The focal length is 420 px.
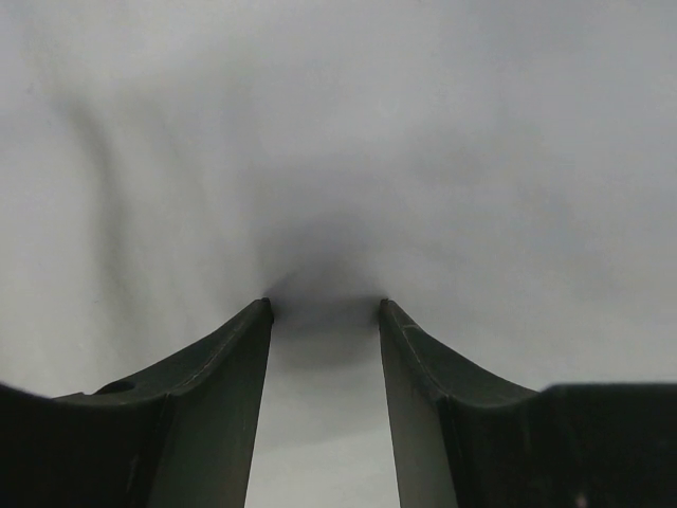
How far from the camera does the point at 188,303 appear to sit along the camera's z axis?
0.491 ft

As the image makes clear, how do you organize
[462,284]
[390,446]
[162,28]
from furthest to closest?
[390,446] > [462,284] > [162,28]

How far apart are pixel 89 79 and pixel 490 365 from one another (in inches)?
6.53

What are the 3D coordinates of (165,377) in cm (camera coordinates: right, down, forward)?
(-3.5, 2.3, 8.1)

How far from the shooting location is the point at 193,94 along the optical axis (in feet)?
0.402

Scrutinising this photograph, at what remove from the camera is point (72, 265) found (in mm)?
144

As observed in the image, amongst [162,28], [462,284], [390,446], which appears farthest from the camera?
[390,446]

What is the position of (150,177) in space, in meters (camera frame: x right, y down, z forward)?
(-0.061, -0.026, 0.132)

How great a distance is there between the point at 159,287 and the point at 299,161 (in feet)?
0.224

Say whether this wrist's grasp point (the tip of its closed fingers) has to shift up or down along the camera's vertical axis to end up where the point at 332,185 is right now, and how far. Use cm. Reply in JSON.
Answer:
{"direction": "up", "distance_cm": 4.2}

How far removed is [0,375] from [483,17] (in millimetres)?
215

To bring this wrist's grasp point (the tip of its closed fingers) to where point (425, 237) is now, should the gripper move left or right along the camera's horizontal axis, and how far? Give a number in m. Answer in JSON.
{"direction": "right", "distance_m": 0.035}

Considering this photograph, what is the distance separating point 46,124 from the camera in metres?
0.126

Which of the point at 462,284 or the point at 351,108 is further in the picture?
the point at 462,284

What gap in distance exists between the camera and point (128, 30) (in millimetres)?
116

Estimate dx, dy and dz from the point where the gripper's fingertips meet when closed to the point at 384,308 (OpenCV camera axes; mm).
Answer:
(21, -3, -13)

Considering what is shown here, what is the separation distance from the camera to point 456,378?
0.259 ft

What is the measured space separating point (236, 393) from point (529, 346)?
0.111 meters

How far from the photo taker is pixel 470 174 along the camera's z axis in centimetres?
13.1

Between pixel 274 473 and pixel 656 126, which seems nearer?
pixel 656 126

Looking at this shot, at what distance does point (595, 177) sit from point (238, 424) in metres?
0.129

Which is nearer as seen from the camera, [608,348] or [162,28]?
[162,28]

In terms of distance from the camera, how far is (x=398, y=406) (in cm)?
10.0

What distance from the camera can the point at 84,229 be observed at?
0.139 m

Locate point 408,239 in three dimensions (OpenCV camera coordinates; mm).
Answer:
(23, -7, 140)

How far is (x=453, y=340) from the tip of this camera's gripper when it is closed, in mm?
50

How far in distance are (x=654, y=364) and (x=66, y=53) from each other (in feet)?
0.743
